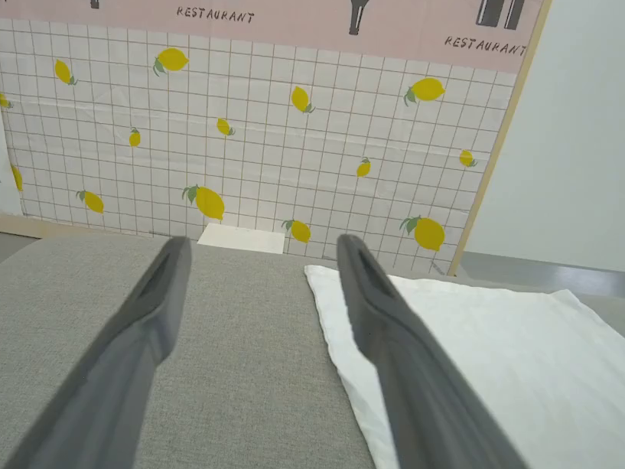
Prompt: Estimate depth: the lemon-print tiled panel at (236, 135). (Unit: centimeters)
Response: Around 92.8 centimeters.

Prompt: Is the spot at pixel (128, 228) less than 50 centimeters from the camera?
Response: Nope.

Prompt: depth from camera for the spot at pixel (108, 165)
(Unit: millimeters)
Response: Around 952 millimeters.

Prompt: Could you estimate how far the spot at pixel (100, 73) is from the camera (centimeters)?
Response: Around 83.9 centimeters.

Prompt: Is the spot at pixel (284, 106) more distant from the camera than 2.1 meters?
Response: Nope.

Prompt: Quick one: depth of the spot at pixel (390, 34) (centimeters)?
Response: Around 83.9 centimeters.

